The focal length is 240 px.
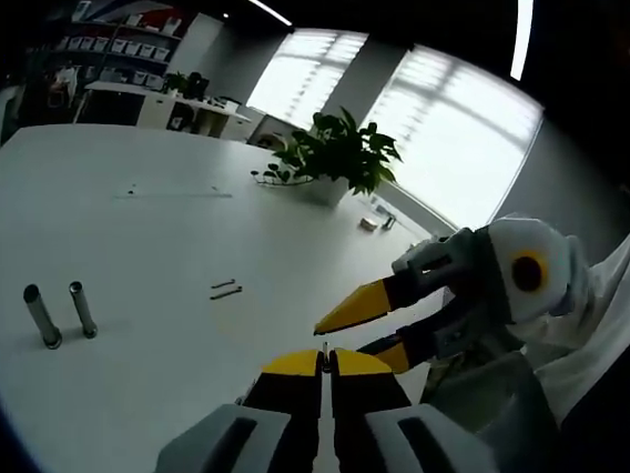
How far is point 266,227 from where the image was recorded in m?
0.50

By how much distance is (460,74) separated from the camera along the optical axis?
1796 millimetres

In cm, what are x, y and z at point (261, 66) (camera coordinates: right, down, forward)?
(-104.3, -325.5, 352.6)

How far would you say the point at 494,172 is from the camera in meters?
1.79

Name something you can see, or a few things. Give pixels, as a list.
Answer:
- cotter pin [326, 349]

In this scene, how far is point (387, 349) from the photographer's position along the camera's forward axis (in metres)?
0.12

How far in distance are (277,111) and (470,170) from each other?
9.451ft

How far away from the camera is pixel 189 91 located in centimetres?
258.0

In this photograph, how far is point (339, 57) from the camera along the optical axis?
2657 millimetres

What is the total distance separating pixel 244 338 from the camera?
0.24m

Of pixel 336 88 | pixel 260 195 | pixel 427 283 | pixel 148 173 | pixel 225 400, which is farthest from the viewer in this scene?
pixel 336 88

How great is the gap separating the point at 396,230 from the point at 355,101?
2100 mm

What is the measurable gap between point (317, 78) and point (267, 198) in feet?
10.35

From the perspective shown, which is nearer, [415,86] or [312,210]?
[312,210]

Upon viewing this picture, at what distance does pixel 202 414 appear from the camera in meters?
0.14

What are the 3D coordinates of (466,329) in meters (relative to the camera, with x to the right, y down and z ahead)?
(0.105, 0.063, 0.129)

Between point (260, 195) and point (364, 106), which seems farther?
point (364, 106)

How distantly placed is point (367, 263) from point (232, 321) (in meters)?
0.42
